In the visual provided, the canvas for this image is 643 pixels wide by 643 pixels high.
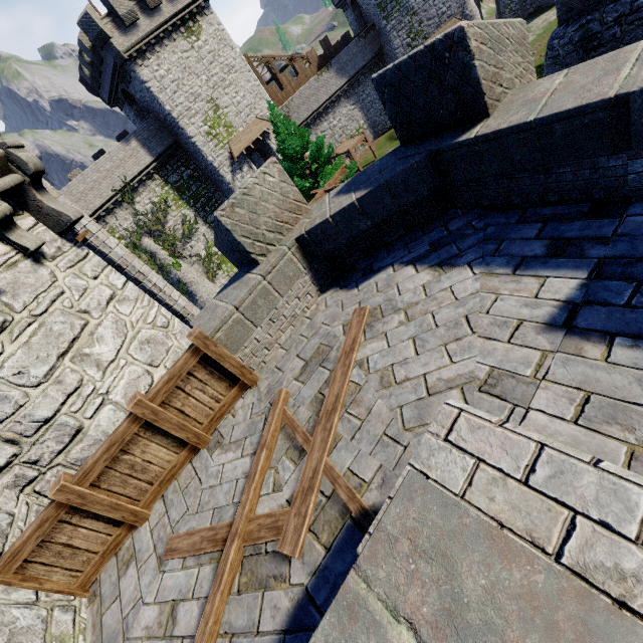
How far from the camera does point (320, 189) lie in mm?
16734

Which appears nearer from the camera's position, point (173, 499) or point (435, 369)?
point (435, 369)

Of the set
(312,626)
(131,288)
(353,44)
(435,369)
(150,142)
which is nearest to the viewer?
(312,626)

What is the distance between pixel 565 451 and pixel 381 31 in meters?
48.7

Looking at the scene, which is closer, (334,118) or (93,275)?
(93,275)

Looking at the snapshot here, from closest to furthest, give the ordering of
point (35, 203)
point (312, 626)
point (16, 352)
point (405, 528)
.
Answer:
point (405, 528)
point (312, 626)
point (16, 352)
point (35, 203)

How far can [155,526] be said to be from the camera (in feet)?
13.7

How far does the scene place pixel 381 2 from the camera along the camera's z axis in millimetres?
34406

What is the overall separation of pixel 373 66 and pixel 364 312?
152 feet

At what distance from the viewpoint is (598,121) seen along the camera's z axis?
2906mm

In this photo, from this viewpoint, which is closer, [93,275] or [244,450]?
[244,450]

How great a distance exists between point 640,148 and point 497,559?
364 centimetres

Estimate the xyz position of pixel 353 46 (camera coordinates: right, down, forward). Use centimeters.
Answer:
(361, -3133, 3666)

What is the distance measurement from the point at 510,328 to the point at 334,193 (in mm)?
3469

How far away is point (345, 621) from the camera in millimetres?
1435

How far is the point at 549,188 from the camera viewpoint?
3680 mm

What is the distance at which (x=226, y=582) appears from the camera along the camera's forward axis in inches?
117

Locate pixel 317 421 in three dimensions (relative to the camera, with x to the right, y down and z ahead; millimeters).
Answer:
(-40, 1130, 3633)

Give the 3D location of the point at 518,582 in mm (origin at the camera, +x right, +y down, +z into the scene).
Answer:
(738, 975, 1202)

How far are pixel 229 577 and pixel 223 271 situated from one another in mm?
35939

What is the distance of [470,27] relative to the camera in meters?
3.30

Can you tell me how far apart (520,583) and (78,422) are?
605 centimetres

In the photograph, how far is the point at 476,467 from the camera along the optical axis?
1.55m
